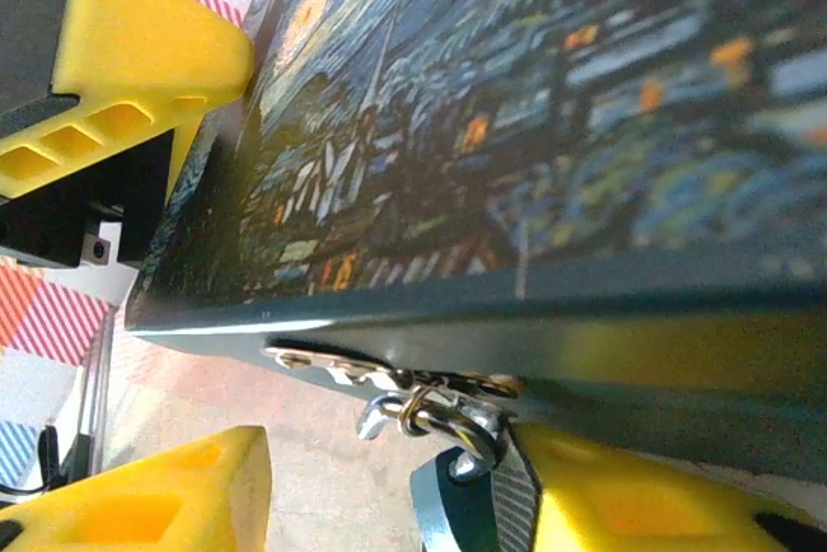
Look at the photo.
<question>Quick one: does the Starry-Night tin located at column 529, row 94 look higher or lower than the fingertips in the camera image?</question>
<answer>Higher</answer>
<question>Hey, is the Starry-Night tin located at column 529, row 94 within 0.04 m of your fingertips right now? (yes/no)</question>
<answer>No</answer>
